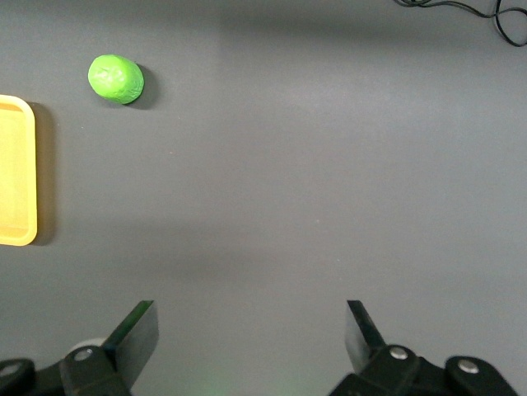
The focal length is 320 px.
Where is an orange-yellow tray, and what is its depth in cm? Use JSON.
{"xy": [17, 119], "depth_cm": 56.0}
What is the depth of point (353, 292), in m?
0.61
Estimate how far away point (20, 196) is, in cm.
58.6
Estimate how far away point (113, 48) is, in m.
0.54
